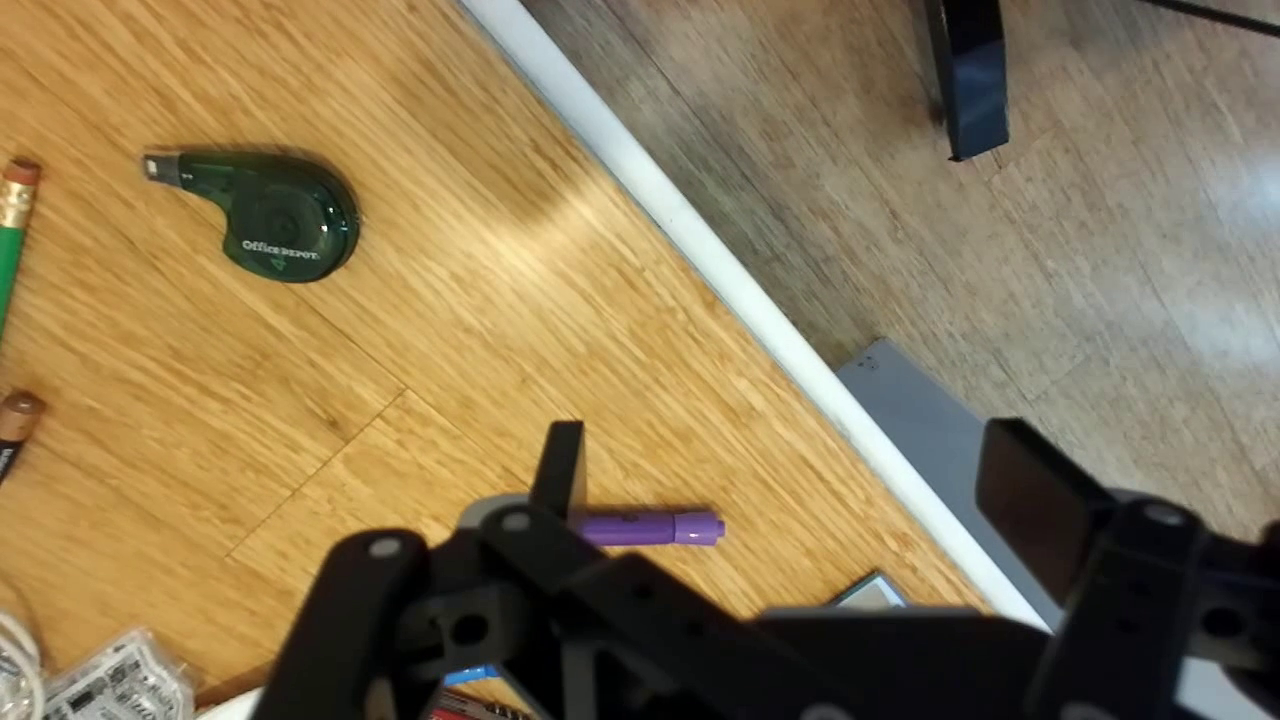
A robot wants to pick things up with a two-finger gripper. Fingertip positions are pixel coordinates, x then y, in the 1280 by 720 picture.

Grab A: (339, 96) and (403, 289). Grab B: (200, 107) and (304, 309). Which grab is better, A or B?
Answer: B

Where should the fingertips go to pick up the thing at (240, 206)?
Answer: [[246, 123], [272, 296]]

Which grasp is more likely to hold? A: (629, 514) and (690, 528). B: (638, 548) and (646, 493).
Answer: B

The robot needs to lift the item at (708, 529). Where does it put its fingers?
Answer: [[658, 548], [662, 493]]

